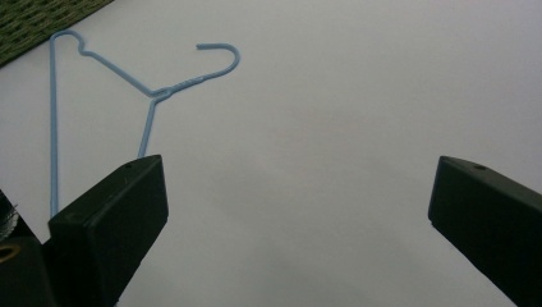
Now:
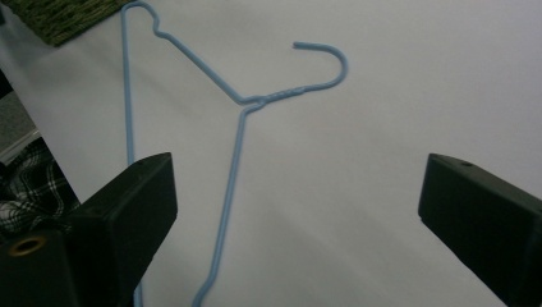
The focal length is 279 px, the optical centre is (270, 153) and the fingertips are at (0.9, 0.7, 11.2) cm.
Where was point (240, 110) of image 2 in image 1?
[150, 101]
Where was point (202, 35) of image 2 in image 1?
[122, 49]
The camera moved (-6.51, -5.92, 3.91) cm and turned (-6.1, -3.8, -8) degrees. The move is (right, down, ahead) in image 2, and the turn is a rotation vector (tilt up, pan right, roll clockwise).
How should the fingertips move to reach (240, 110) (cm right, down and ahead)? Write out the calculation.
Same point in image 1: (150, 101)
Lens distortion: small
Without the rotation = (150, 101) rotated by (6.1, 3.8, 8) degrees = (179, 56)
Parallax in x = 179 − 240 = -61 px
Pixels from centre = 179 − 270 = -91 px
Depth = (focal length × move right − pixels from centre × move ahead) / parallax = (279 × (-6.51) − (-91) × 3.91) / (-61) = (-1816.29 − (-355.81)) / (-61) = -1460.48 / (-61) = 23.9 cm
Right of the camera = (x − centre x) × depth / focal length = (240 − 270) × 23.9 / 279 = -2.6 cm
Down from the camera = (y − centre y) × depth / focal length = (110 − 153) × 23.9 / 279 = -3.7 cm
From the fingertips = (right, down, depth) − fingertips = (-2.6, -3.7, 23.9) − (0.9, 0.7, 11.2) = (-3.5, -4.4, 12.7) cm
Between the fingers? no
